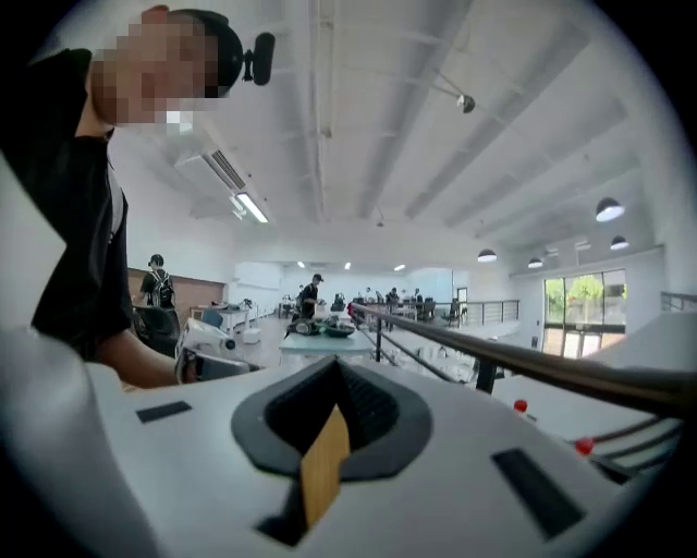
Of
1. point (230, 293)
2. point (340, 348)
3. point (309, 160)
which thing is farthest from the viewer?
point (230, 293)

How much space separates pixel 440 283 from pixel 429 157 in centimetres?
469.5

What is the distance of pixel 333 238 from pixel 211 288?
374.7cm

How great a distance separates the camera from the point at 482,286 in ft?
16.44

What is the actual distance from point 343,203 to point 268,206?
195.7 centimetres

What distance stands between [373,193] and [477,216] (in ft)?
10.49

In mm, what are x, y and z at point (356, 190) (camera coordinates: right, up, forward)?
(334, 2069, 3576)

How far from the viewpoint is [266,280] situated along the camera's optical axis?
5897 mm

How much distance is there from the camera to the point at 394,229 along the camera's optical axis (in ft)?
15.54

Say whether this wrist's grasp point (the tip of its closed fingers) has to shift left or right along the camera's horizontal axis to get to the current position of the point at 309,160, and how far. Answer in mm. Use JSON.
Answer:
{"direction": "left", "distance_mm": 551}

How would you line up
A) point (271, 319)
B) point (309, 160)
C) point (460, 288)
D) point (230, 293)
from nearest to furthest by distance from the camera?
point (309, 160), point (230, 293), point (460, 288), point (271, 319)

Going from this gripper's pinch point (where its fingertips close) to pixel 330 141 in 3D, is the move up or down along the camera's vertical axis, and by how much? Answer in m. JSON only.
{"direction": "up", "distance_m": 2.258}

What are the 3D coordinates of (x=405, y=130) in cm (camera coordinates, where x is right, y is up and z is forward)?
(94.8, 222.0, 187.5)

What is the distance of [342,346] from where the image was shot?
4.739ft

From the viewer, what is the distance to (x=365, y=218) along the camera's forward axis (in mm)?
4686

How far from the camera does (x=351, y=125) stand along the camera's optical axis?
192.8cm

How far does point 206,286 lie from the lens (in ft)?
11.72

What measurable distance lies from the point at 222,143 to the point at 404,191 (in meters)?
3.87

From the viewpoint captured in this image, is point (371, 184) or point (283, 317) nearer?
point (371, 184)

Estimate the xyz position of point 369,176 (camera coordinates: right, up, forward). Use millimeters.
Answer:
(574, 2152, 3106)

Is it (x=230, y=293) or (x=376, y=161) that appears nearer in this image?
(x=376, y=161)

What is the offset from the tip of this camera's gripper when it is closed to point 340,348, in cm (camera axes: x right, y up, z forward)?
(-1.2, -56.7, 128.5)

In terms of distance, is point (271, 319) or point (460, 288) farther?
point (271, 319)

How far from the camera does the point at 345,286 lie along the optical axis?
5840mm

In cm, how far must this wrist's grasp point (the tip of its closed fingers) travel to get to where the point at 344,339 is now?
167.4

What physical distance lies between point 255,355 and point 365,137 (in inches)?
177.20

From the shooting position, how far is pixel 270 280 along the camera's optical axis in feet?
19.60
